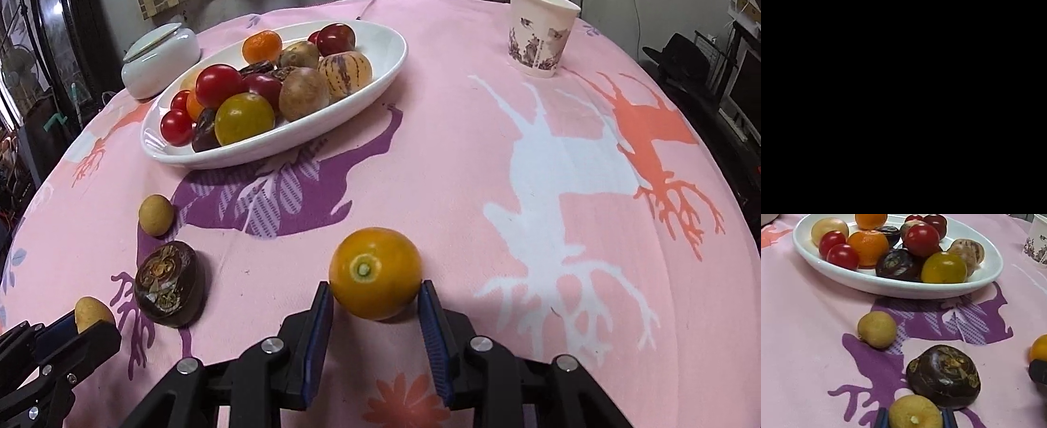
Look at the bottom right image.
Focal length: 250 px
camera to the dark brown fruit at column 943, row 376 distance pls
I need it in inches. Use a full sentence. In this image, the depth of the dark brown fruit at column 943, row 376 is roughly 6 inches.
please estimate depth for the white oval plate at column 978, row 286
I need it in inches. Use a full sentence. In camera coordinates, the white oval plate at column 978, row 286 has a depth of 8 inches.
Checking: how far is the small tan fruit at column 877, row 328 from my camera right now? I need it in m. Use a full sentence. Along the camera's viewing axis, the small tan fruit at column 877, row 328 is 0.17 meters out.
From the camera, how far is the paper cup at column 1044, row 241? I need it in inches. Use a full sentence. The camera is separated from the paper cup at column 1044, row 241 by 13 inches.
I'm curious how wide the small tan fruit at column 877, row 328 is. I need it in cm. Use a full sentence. In reality, the small tan fruit at column 877, row 328 is 3 centimeters wide.
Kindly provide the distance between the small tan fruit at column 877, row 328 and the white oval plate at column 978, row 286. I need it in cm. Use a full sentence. Going straight from the small tan fruit at column 877, row 328 to the white oval plate at column 978, row 286 covers 11 centimeters.
